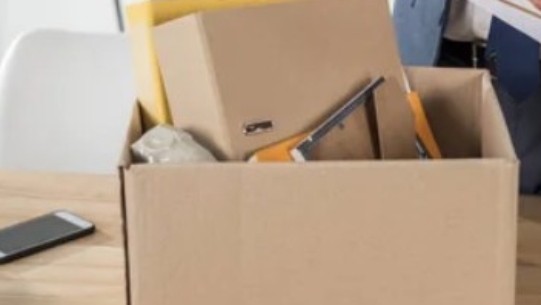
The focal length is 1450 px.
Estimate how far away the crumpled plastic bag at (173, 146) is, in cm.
129.3
